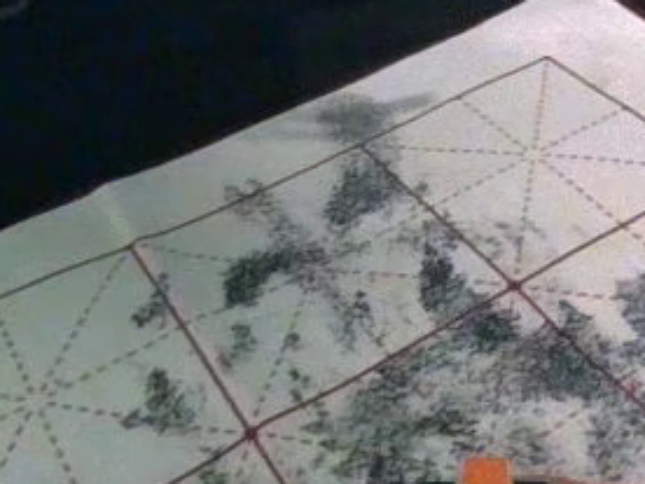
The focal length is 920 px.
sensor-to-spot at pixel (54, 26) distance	47.1 cm
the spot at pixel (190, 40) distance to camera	44.5 cm
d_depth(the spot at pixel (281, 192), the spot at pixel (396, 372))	6.9 cm
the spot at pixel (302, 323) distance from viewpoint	30.9 cm
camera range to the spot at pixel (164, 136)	39.5 cm
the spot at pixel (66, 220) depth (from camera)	36.3 cm
